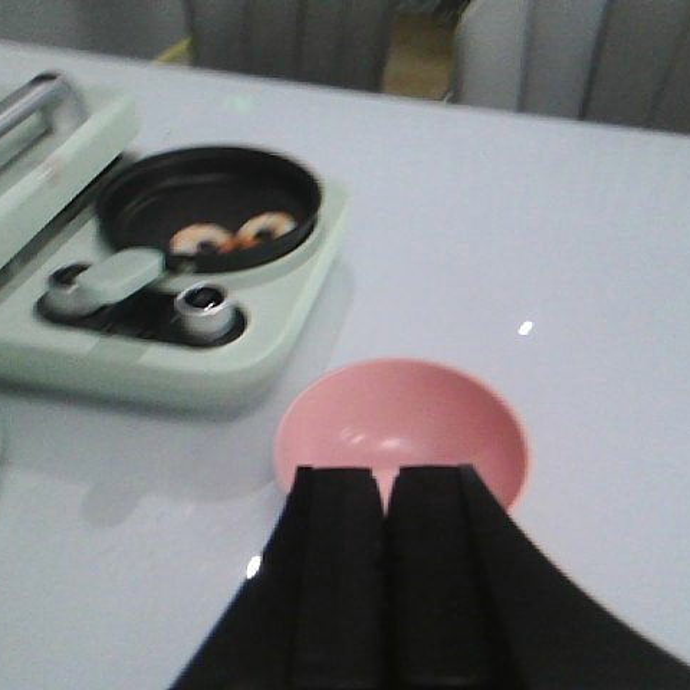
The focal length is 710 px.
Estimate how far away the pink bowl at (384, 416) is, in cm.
39.1
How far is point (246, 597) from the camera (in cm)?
8.2
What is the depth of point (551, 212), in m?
0.696
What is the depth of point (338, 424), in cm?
40.3
